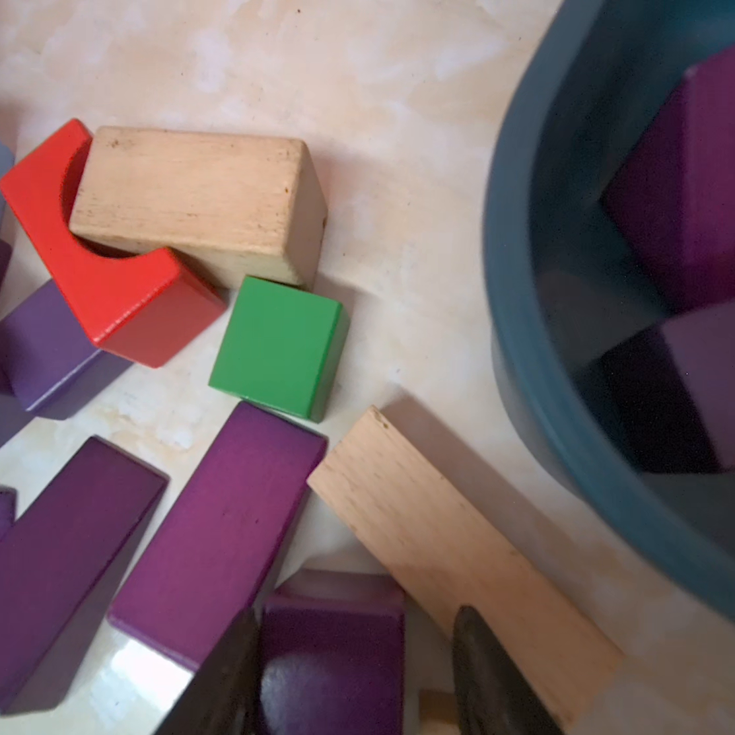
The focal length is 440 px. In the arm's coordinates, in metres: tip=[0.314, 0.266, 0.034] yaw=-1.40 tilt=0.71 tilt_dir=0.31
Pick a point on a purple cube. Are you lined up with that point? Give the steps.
Purple cube: pixel (332, 629)
Where the gripper would land if it went straight down: (354, 634)
Offset right in the picture ≈ -0.002 m
Offset up in the picture ≈ 0.003 m
Picture right, in the arm's axes = (cos(yaw), sin(yaw)) = (cos(-1.40), sin(-1.40)) = (0.170, -0.985)
Picture up, in the arm's axes = (-sin(yaw), cos(yaw)) = (0.985, 0.170)
Move = offset right × picture right + offset up × picture up = -0.002 × (0.170, -0.985) + 0.003 × (0.985, 0.170) = (0.003, 0.002) m
Target = tip + move = (0.314, 0.266) + (0.003, 0.002) = (0.317, 0.268) m
Distance to move = √(0.003² + 0.002²) = 0.004 m
Lined up (within 0.02 m)? 0.004 < 0.02, so yes
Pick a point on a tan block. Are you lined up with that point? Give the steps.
Tan block: pixel (218, 196)
Where the gripper would land if it went straight down: (354, 634)
Offset right in the picture ≈ -0.033 m
Offset up in the picture ≈ 0.095 m
Picture right, in the arm's axes = (cos(yaw), sin(yaw)) = (cos(-1.40), sin(-1.40)) = (0.170, -0.985)
Picture up, in the arm's axes = (-sin(yaw), cos(yaw)) = (0.985, 0.170)
Move = offset right × picture right + offset up × picture up = -0.033 × (0.170, -0.985) + 0.095 × (0.985, 0.170) = (0.088, 0.049) m
Target = tip + move = (0.314, 0.266) + (0.088, 0.049) = (0.402, 0.315) m
Distance to move = √(0.088² + 0.049²) = 0.101 m
Lined up (within 0.02 m)? 0.101 ≥ 0.02, so no
